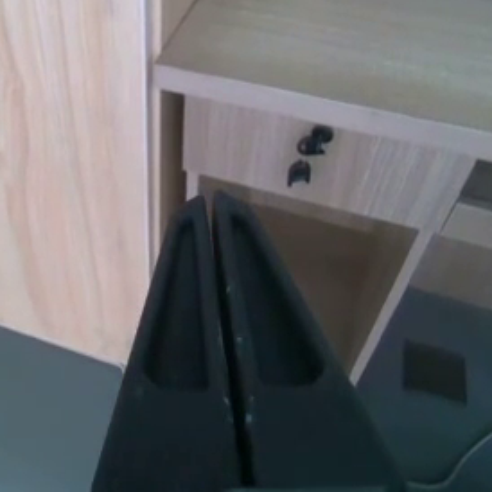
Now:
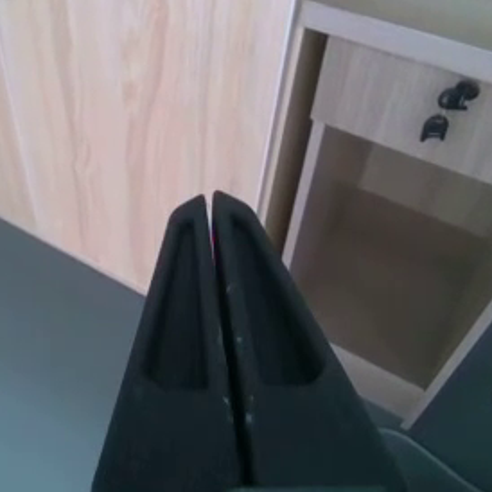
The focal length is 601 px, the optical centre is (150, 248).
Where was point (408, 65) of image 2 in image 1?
[264, 116]
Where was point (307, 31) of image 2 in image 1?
[163, 92]
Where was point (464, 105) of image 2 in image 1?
[321, 149]
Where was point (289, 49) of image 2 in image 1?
[149, 111]
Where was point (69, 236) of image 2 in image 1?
out of view
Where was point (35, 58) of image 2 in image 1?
out of view
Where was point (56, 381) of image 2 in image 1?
out of view
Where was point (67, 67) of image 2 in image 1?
out of view
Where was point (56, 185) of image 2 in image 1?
out of view
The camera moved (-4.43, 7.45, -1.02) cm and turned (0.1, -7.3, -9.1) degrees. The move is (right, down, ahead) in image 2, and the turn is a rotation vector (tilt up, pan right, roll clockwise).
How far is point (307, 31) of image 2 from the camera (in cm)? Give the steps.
In image 1: (163, 92)
Lens distortion: small
With the camera's turn undone = (163, 92) rotated by (-0.1, 7.3, 9.1) degrees = (265, 101)
Disparity in y = 101 - 31 = 70 px
Pixels from centre = 101 - 248 = -147 px
Depth = (focal length * move down - pixels from centre * move ahead) / disparity = (601 * 7.45 - (-147) * (-1.02)) / 70 = (4477.45 - 149.94) / 70 = 4327.51 / 70 = 61.8 cm
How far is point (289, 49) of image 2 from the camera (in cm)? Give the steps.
In image 1: (149, 111)
Lens distortion: small
With the camera's turn undone = (149, 111) rotated by (-0.1, 7.3, 9.1) degrees = (248, 118)
Disparity in y = 118 - 49 = 69 px
Pixels from centre = 118 - 248 = -130 px
Depth = (focal length * move down - pixels from centre * move ahead) / disparity = (601 * 7.45 - (-130) * (-1.02)) / 69 = (4477.45 - 132.6) / 69 = 4344.85 / 69 = 63.0 cm
